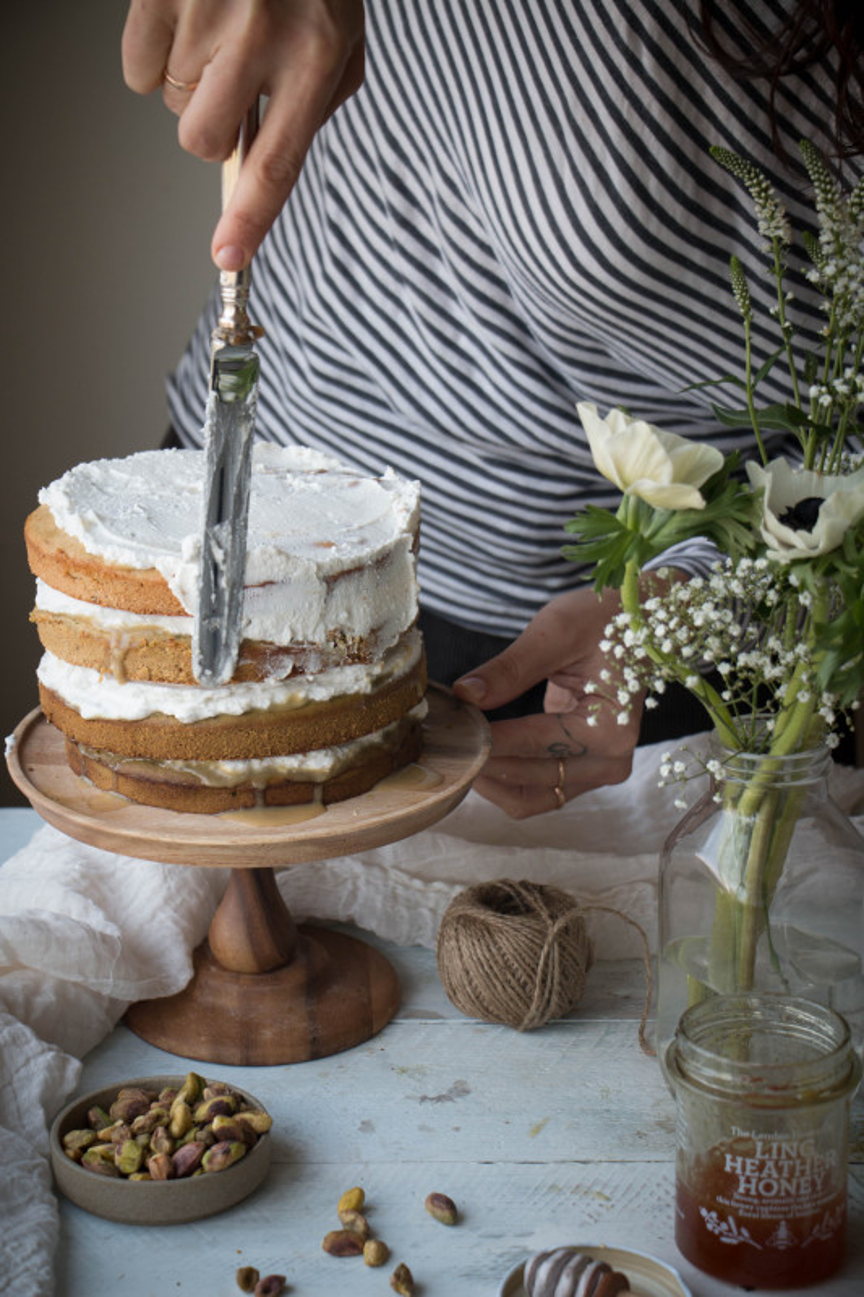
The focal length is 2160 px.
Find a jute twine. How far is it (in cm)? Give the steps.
Location: (521, 954)
Edges: (438, 941), (650, 973)
Size in pixels = √((650 - 438)² + (973 - 941)²) = 214 px
Actual size ≈ 9.6 cm
Distance from the camera = focal length × actual size / size in pixels = 2160 × 9.6 / 214 = 96.9 cm
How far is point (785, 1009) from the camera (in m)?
0.818
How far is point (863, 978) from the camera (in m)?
0.853
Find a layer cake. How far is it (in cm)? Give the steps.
Location: (290, 631)
Edges: (38, 595), (423, 667)
Size in pixels = √((423 - 38)² + (667 - 595)²) = 392 px
Actual size ≈ 16.9 cm
Distance from the camera = focal length × actual size / size in pixels = 2160 × 16.9 / 392 = 93.1 cm
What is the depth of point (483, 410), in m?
1.196
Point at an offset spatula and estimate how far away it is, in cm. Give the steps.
Location: (226, 461)
Edges: (211, 684), (255, 106)
Size in pixels = √((255 - 211)² + (684 - 106)²) = 580 px
Actual size ≈ 23.4 cm
Distance from the camera = focal length × actual size / size in pixels = 2160 × 23.4 / 580 = 87.1 cm
